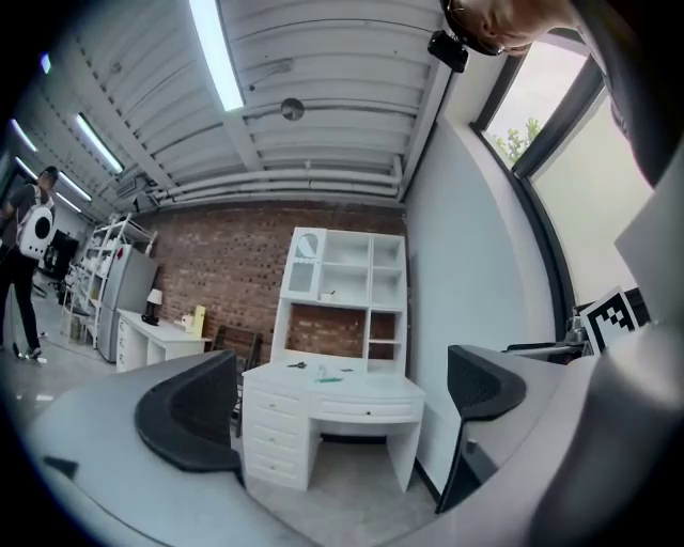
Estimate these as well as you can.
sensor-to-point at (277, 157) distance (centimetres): 170
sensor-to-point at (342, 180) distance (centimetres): 167
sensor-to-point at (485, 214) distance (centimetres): 67
